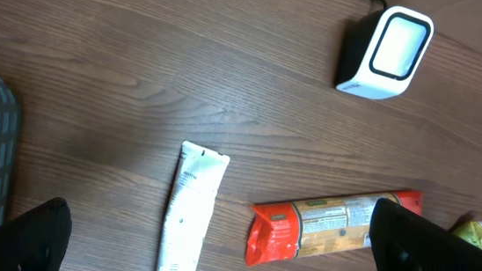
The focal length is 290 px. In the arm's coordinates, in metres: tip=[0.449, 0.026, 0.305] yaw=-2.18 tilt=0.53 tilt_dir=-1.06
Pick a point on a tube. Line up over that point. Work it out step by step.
Tube: at (201, 166)
Where the gripper would land: (159, 141)
Offset right in the picture ≈ 0.056 m
Offset up in the picture ≈ -0.033 m
Picture right, in the arm's axes = (cos(yaw), sin(yaw)) = (cos(-2.18), sin(-2.18)) = (-0.572, -0.820)
Picture up, in the arm's axes = (-sin(yaw), cos(yaw)) = (0.820, -0.572)
Move = offset right × picture right + offset up × picture up = 0.056 × (-0.572, -0.820) + (-0.033) × (0.820, -0.572) = (-0.059, -0.027) m
Target = tip + move = (0.449, 0.026) + (-0.059, -0.027) = (0.390, -0.001) m
Distance to move = √((-0.059)² + (-0.027)²) = 0.065 m
Already lined up (within 0.02 m)? 0.065 ≥ 0.02, so no
